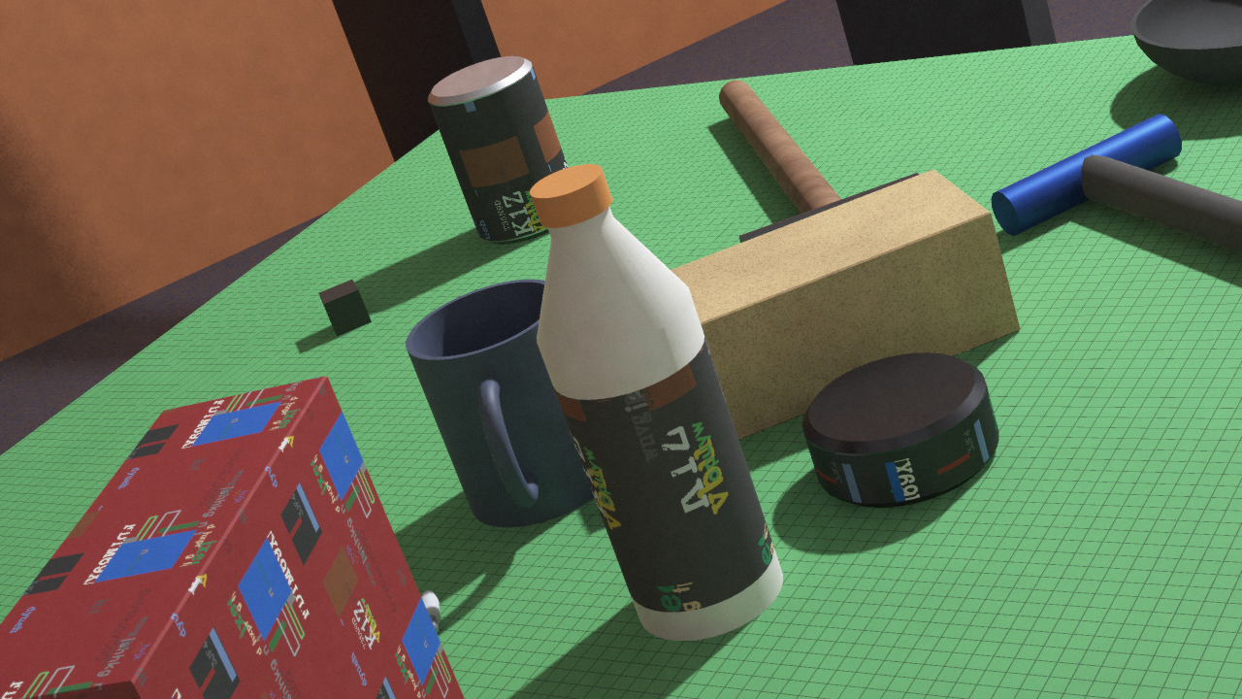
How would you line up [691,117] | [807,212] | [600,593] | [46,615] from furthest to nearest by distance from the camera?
[691,117] > [807,212] > [600,593] > [46,615]

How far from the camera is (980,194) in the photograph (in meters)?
1.119

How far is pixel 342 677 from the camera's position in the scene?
0.612 metres

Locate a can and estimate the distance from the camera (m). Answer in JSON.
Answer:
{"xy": [498, 144], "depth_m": 1.255}

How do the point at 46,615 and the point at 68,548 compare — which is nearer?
the point at 46,615

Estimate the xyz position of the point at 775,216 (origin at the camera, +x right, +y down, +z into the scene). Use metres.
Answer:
(0.097, -0.083, 1.189)

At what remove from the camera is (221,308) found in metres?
1.360

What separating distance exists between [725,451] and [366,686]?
0.208m

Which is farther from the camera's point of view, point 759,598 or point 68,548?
point 759,598

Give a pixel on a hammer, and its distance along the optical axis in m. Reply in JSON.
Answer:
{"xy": [1124, 188], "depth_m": 1.014}

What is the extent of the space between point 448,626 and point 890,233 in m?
0.290

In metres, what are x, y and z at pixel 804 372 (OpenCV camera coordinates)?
(0.091, 0.011, 0.936)

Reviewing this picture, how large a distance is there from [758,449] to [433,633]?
28.3cm

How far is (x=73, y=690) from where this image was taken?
0.504 metres

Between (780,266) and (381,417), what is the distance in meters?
0.280

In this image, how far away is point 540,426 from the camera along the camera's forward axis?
2.992 feet

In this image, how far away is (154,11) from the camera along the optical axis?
3.740 meters

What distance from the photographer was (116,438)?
1.202m

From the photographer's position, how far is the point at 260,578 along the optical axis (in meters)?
0.574
